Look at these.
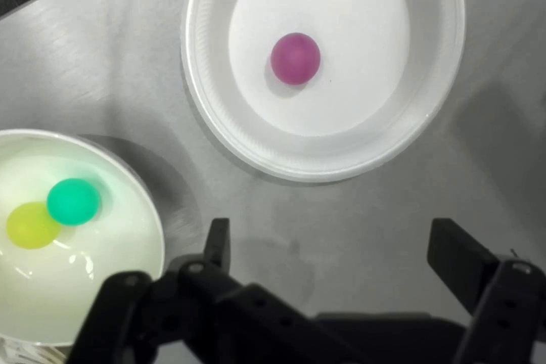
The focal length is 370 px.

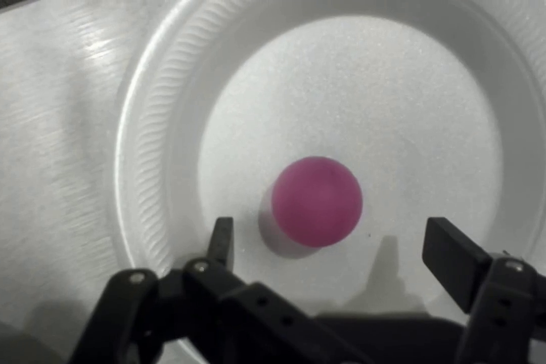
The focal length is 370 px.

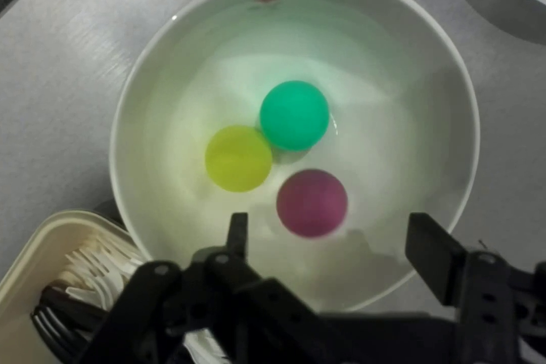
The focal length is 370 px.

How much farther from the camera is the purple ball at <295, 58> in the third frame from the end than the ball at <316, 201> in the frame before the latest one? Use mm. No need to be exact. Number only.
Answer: 131
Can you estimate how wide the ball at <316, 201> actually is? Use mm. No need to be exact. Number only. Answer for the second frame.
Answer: 38
